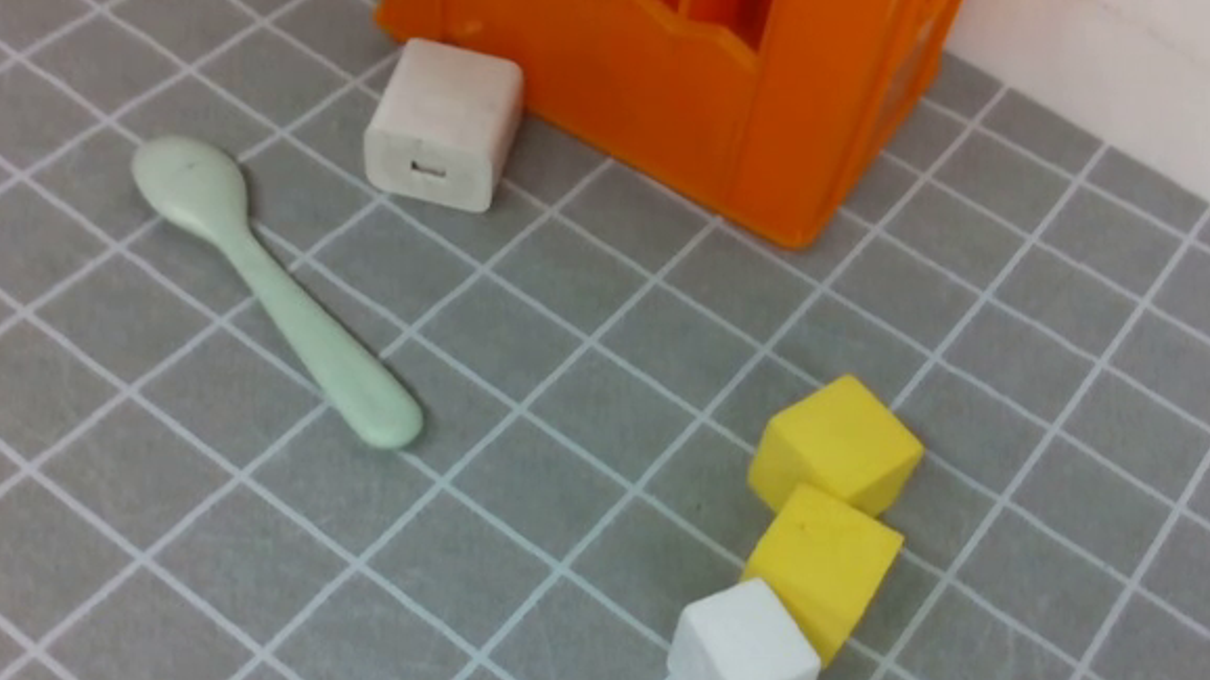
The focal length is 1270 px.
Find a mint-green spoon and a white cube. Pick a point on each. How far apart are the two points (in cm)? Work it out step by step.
Mint-green spoon: at (189, 180), depth ≈ 46.4 cm
White cube: at (440, 128), depth ≈ 46.2 cm
Gap in the image plane ≈ 9.3 cm
Depth gap = 46.4 − 46.2 = 0.2 cm
Total distance = √(gap in the image plane² + depth gap²) = √(9.3² + 0.2²) = 9.3 cm
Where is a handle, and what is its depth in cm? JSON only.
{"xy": [371, 400], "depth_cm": 42.4}
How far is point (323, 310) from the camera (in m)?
0.45
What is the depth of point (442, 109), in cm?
46.7
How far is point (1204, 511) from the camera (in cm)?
44.9
